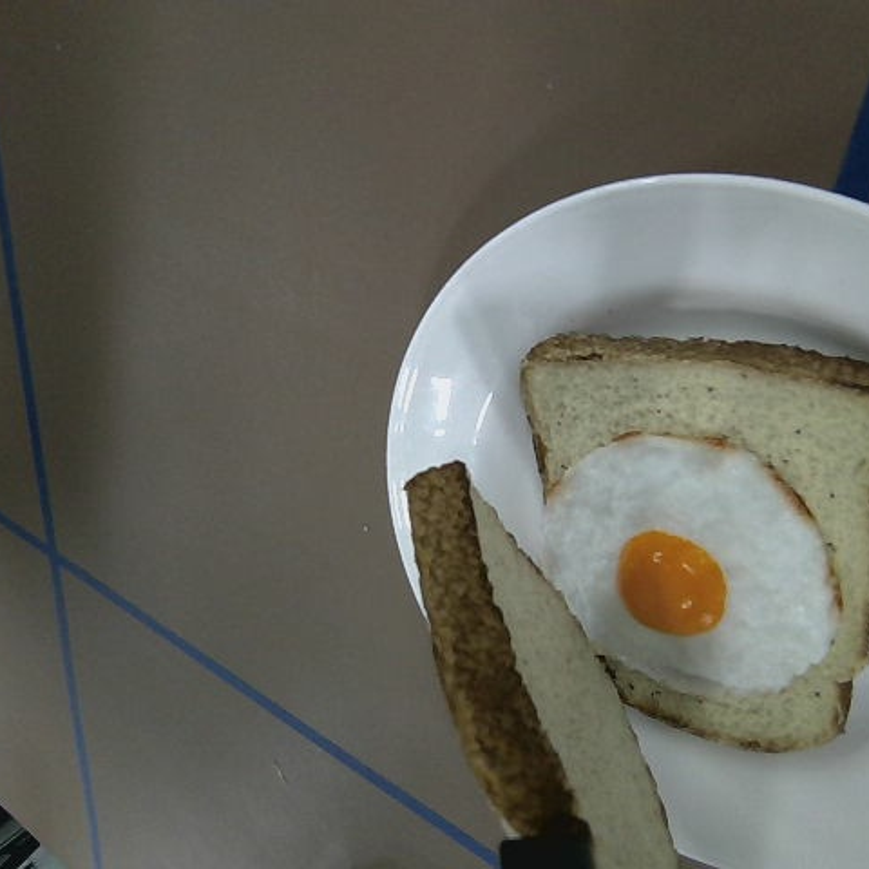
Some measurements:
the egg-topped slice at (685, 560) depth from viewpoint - 24.6 centimeters.
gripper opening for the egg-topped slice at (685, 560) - 8.8 centimeters.
